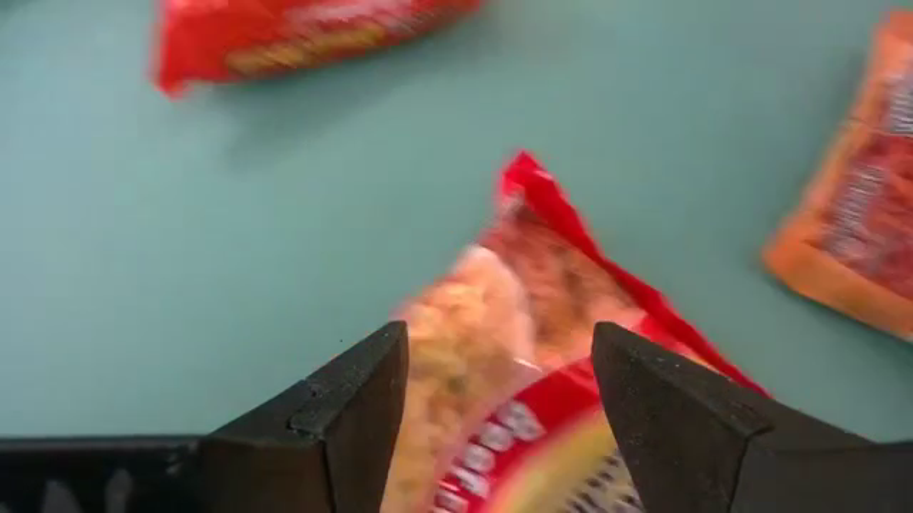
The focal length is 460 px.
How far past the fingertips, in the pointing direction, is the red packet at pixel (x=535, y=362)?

0.6 cm

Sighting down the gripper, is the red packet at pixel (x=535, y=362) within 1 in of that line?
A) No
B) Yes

B

